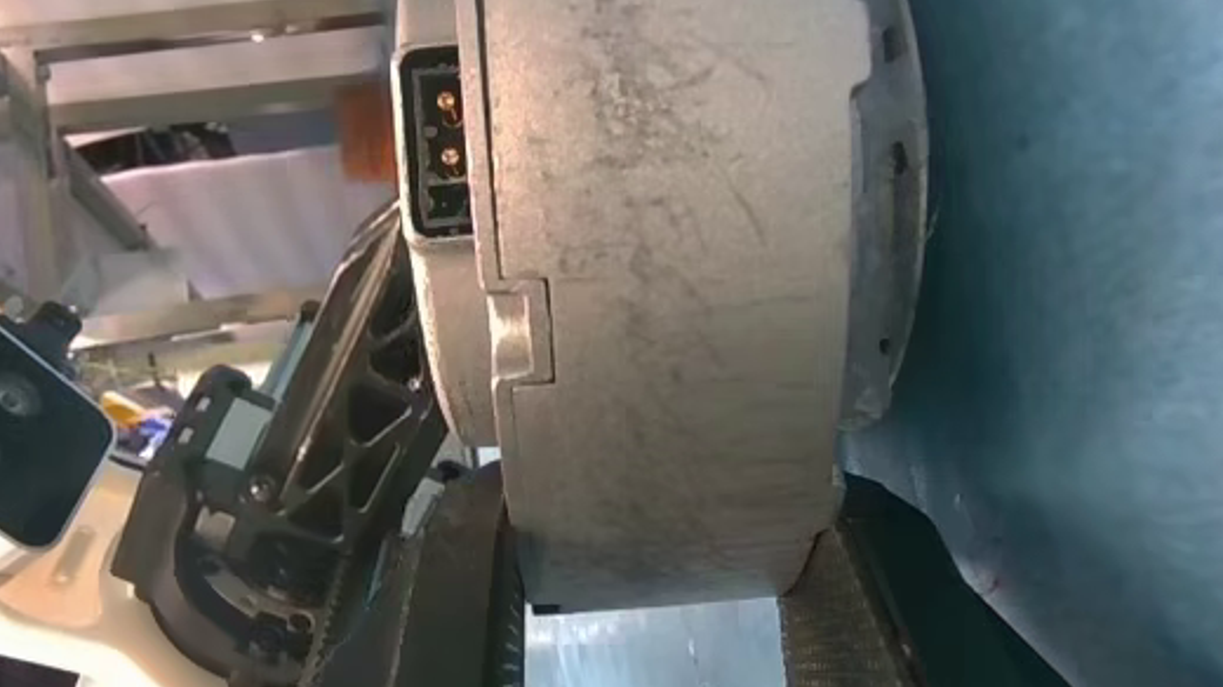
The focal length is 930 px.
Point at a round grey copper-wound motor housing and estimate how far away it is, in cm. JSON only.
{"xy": [669, 281], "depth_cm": 6.8}
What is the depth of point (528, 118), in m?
0.067
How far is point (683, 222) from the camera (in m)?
0.067
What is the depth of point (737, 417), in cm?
7.1
